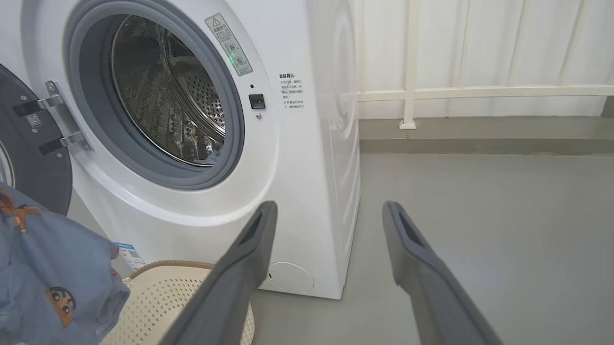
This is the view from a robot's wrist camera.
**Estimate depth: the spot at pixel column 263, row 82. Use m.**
0.357 metres

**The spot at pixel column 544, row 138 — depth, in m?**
0.933 metres

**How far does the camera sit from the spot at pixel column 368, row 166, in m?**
0.998 metres

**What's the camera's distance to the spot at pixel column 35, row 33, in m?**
0.406 metres

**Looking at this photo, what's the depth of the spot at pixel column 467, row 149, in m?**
1.008 metres

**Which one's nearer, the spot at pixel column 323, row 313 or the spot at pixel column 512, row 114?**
The spot at pixel column 323, row 313

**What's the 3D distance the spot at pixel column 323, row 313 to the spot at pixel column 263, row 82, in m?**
0.464 metres

